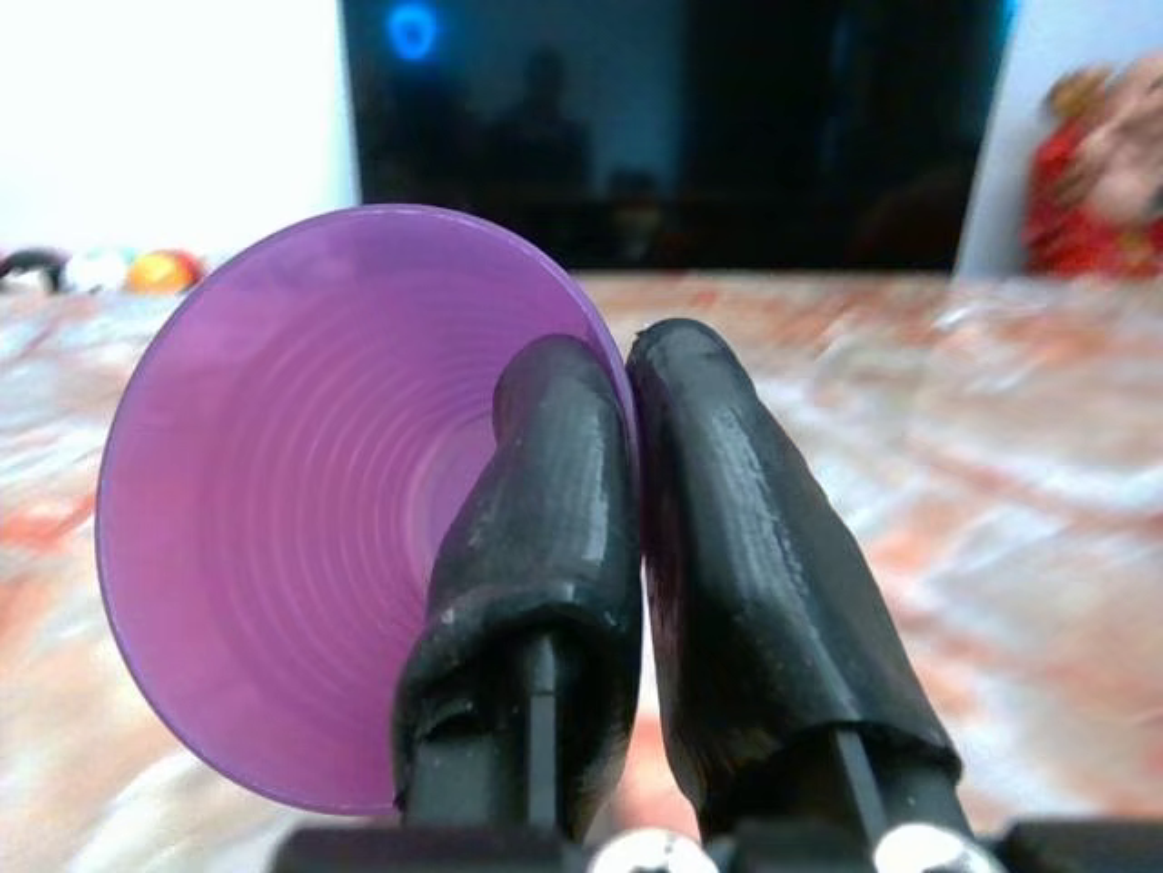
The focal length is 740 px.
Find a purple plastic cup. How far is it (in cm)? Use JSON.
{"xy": [300, 441], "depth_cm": 13.1}
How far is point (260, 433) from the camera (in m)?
0.125
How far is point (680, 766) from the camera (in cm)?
7.3
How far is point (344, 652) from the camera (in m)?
0.127
